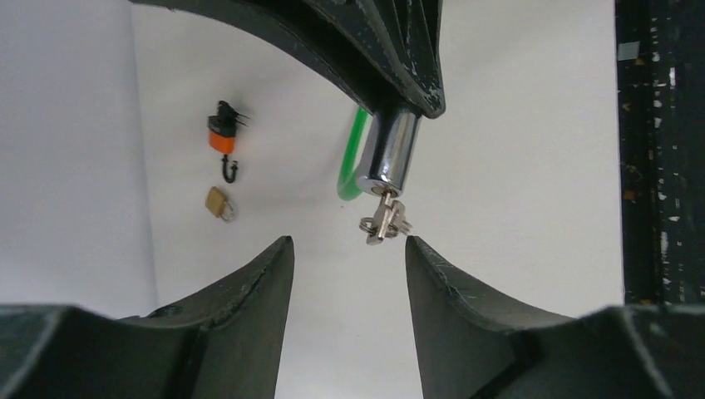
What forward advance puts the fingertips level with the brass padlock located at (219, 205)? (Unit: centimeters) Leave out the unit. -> 24.6
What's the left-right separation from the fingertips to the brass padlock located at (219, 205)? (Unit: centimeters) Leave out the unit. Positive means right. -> -19.6
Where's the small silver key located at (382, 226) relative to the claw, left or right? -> right
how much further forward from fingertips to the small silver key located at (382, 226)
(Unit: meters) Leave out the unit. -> 0.005
